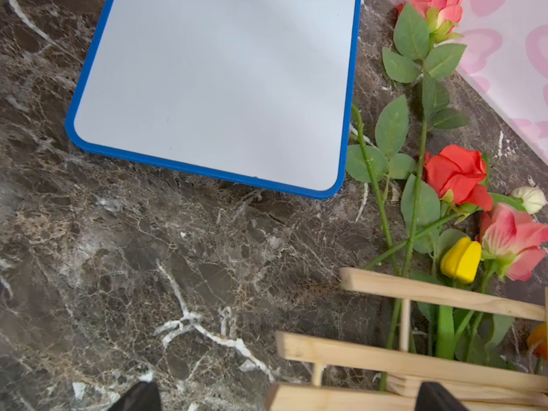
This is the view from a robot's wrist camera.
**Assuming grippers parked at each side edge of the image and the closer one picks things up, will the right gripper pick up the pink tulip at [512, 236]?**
Yes.

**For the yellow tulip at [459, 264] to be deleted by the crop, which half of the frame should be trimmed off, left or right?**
Right.

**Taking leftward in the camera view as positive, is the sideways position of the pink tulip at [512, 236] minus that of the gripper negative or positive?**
Negative.

